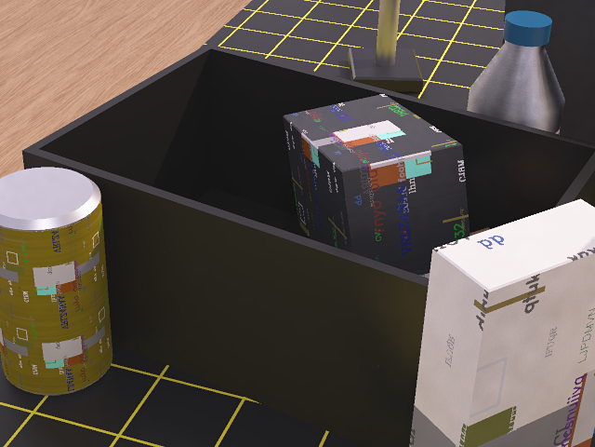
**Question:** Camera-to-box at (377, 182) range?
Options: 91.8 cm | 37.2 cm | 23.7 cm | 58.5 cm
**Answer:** 58.5 cm

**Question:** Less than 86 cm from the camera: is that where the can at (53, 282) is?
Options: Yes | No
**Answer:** Yes

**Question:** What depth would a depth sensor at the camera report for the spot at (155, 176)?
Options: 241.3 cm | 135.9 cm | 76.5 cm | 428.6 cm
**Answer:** 76.5 cm

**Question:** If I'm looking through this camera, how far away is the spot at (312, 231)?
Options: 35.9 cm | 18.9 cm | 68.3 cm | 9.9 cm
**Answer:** 68.3 cm

